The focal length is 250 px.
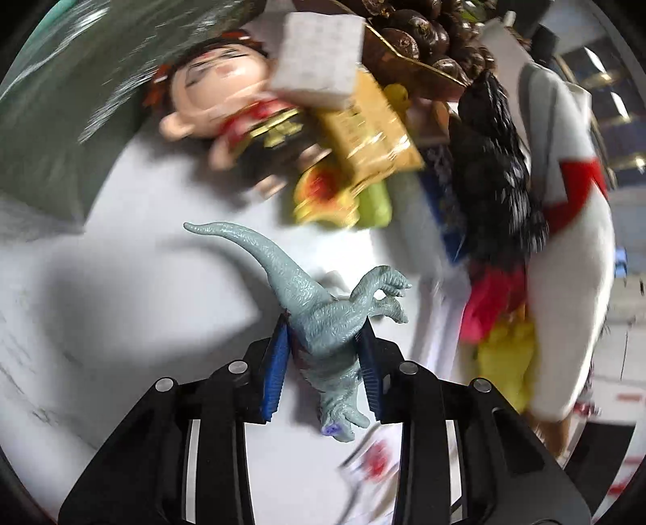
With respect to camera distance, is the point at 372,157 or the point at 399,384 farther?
the point at 372,157

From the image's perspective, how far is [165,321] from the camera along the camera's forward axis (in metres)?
0.094

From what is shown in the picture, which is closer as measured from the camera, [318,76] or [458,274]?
[318,76]

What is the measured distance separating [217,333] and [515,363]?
0.635 feet

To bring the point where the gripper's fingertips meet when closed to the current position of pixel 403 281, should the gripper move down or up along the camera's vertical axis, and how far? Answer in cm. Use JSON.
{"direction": "up", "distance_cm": 2.5}

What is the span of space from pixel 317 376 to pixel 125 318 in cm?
9.7

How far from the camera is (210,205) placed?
10.7 centimetres

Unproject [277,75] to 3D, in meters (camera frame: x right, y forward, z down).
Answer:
(-0.021, 0.083, -0.082)

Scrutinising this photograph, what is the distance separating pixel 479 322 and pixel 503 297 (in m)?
0.025

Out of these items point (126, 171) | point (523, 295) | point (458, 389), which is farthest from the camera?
point (523, 295)

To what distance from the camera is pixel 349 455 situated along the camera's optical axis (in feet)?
0.389

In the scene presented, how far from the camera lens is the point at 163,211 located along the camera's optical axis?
0.097 metres

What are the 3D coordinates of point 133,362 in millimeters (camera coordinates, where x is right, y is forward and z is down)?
(-96, 86, 50)

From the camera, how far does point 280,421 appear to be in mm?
109

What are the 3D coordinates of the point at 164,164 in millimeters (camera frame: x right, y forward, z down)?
(-82, 98, -49)

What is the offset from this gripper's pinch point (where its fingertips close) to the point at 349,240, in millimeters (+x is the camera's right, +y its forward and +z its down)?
(13, 0, -46)

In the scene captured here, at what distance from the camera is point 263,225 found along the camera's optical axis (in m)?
0.116

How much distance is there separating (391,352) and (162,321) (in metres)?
0.100

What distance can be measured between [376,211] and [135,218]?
0.119 metres

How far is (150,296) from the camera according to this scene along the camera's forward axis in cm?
9.2

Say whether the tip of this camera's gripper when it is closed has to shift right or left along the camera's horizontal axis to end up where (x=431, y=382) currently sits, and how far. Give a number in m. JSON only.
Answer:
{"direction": "right", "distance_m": 0.031}

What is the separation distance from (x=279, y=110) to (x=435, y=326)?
139 millimetres

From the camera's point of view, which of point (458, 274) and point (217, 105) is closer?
point (217, 105)

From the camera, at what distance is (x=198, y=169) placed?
0.106m

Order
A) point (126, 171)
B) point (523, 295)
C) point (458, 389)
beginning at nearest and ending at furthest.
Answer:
point (458, 389), point (126, 171), point (523, 295)

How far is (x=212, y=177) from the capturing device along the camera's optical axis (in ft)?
0.357

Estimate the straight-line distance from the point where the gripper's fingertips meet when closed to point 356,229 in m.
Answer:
0.055
